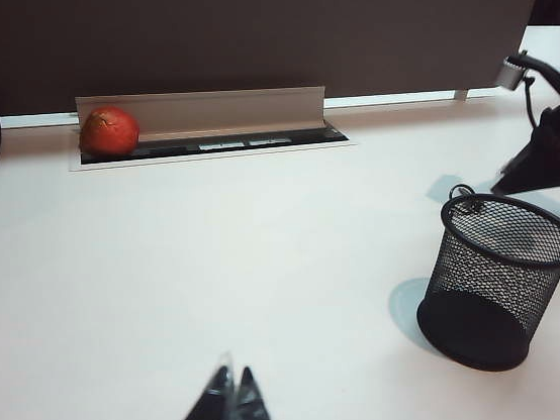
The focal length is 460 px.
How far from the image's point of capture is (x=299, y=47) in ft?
2.34

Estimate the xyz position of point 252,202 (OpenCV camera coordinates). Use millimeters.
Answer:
(-31, -8, 512)

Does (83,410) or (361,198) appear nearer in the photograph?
(83,410)

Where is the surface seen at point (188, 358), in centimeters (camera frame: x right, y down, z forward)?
(-6.4, 10.4, 32.2)

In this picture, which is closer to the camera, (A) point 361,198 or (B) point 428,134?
(A) point 361,198

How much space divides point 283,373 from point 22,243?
0.899 ft

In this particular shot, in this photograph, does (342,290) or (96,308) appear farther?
(342,290)

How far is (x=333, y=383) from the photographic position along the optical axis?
311mm

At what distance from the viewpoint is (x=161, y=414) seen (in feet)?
0.93

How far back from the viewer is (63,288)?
1.235 ft

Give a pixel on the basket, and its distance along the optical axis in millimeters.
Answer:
(500, 267), 285 millimeters

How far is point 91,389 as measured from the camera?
0.30 m

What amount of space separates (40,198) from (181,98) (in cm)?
24.8

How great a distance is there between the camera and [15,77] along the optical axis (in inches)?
23.81

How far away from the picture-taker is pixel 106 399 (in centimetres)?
29.1

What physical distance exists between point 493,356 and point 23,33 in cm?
63.0

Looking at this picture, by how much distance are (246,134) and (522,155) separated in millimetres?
374

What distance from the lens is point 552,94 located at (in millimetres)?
955
